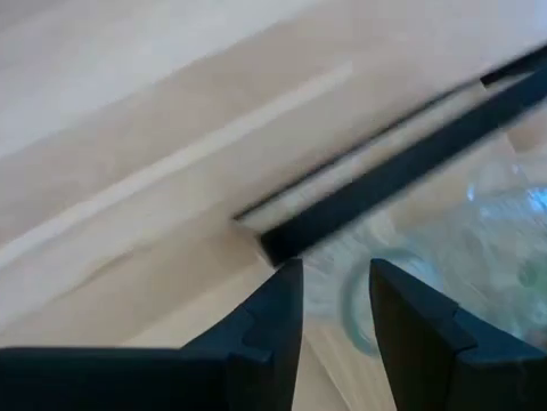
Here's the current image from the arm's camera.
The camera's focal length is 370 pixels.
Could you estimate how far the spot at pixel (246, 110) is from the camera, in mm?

267 mm.

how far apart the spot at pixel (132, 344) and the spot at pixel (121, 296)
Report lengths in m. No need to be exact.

0.03 m.

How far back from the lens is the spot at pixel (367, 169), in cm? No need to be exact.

9 cm.

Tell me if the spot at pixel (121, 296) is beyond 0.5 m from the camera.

No.

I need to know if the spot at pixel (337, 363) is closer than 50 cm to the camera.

Yes.

